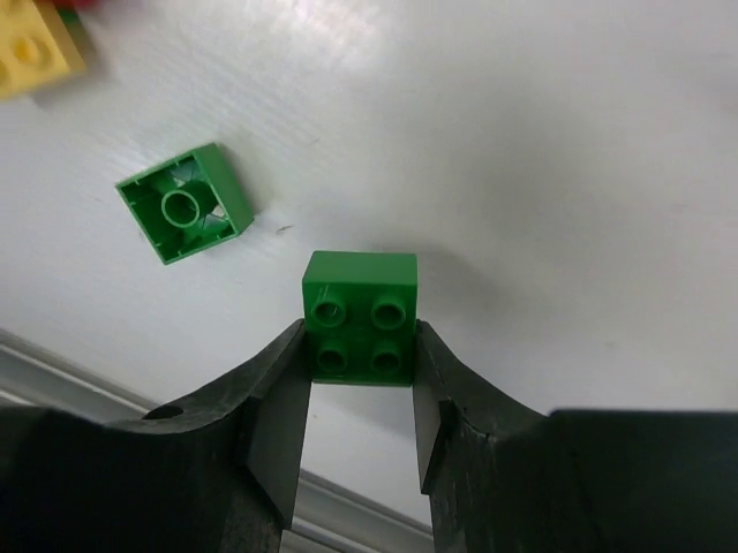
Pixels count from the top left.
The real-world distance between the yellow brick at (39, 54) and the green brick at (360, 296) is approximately 4.9 inches.
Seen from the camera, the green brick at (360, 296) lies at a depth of 5.0 inches.
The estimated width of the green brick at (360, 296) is 1.2 inches.
